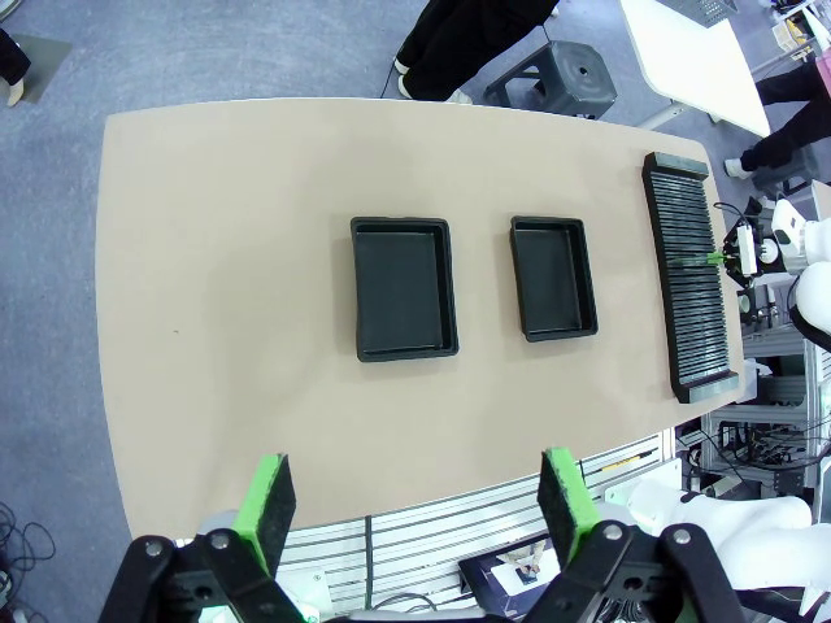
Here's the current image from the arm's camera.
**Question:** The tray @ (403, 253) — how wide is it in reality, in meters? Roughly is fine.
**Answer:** 0.13 m

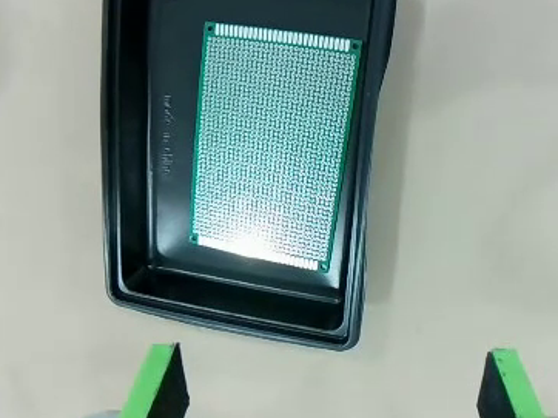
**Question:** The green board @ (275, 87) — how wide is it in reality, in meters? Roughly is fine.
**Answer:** 0.08 m

